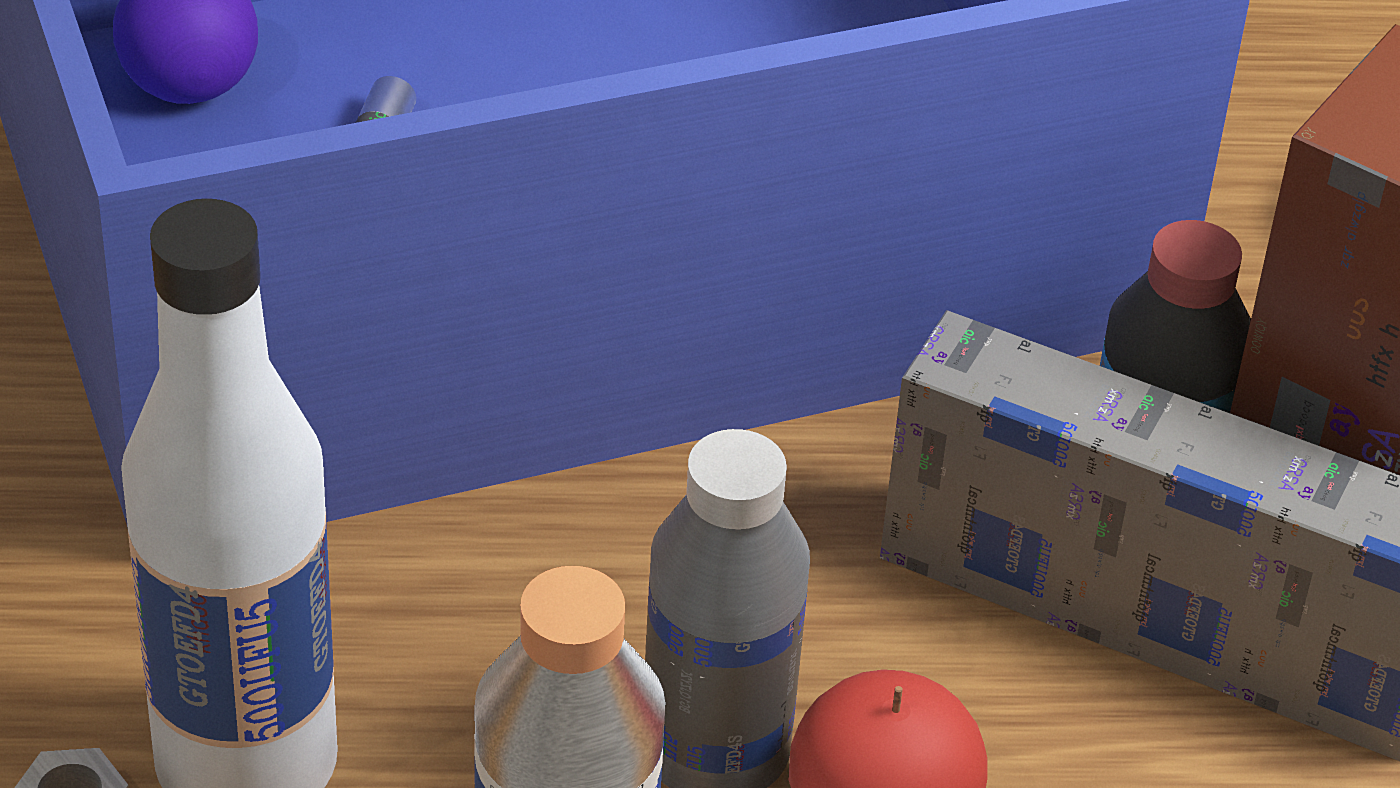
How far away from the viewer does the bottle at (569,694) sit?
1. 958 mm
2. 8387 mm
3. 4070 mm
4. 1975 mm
1
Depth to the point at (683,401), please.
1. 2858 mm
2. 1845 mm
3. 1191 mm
3
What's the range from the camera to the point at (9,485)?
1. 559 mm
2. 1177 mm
2
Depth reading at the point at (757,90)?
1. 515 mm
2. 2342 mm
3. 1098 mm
3
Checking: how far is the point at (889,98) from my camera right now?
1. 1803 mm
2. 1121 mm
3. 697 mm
2
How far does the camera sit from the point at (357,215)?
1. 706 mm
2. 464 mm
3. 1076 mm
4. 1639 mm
3
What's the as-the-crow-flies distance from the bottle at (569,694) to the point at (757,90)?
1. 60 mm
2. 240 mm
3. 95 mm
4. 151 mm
2
